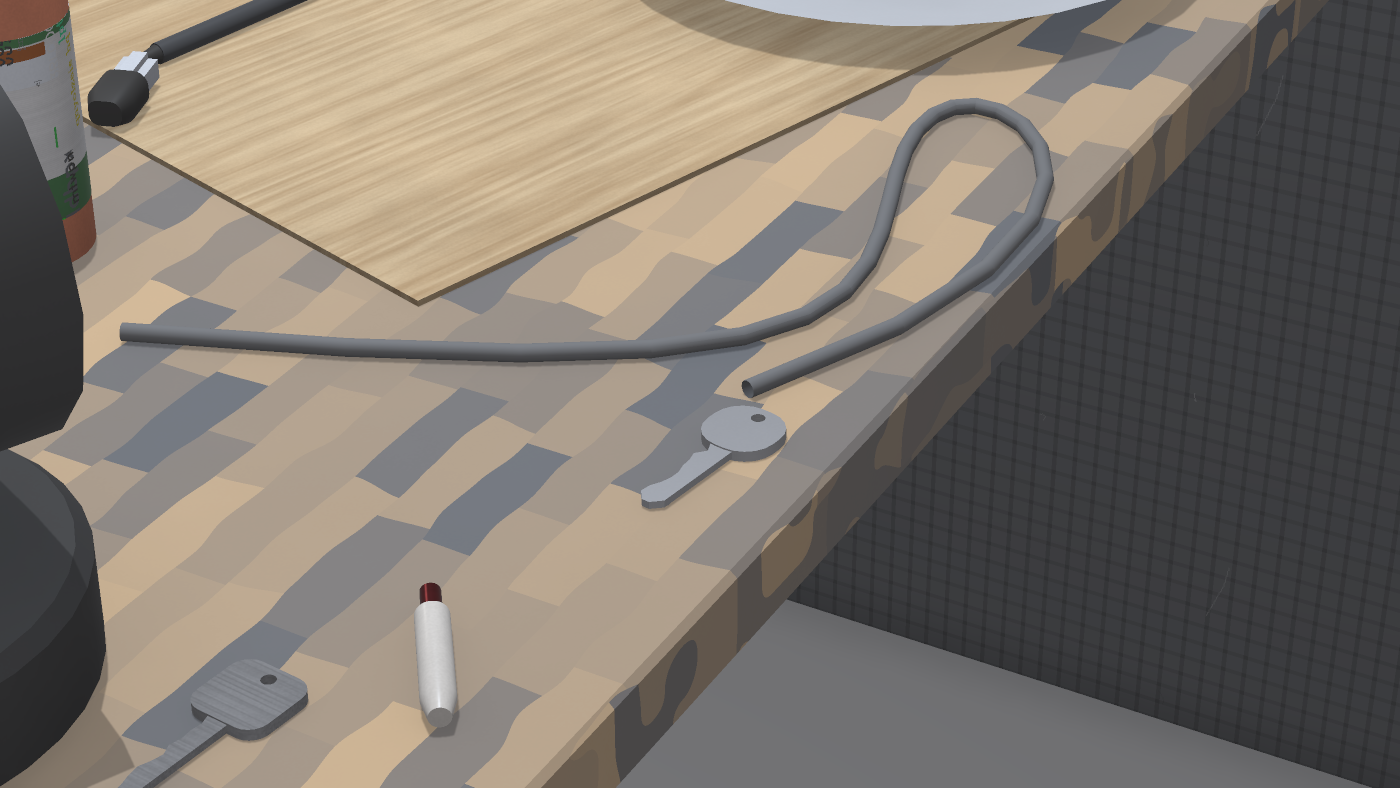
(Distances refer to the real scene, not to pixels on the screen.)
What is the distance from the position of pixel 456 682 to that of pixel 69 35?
0.259m

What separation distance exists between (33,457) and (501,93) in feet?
0.793

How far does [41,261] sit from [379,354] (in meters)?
0.205

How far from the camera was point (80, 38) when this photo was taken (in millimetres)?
1044

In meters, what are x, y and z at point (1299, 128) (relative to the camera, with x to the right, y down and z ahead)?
(0.300, -0.133, 1.546)

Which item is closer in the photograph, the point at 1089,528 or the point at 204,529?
the point at 204,529

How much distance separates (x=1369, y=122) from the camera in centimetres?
152.6

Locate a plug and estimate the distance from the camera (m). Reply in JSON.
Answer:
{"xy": [435, 657], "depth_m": 0.738}

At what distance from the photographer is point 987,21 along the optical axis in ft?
3.336

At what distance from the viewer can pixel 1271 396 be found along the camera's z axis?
1.630 meters

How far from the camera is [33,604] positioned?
28.05 inches

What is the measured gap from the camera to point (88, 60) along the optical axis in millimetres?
1030

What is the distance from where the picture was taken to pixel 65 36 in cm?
88.8

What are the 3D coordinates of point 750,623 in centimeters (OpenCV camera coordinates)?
(1.3, 5.9, 80.0)

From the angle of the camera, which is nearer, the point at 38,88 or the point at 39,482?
the point at 39,482

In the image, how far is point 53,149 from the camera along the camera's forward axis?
2.942 feet

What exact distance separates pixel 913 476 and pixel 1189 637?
18.2cm

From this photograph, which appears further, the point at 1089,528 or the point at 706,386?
the point at 1089,528
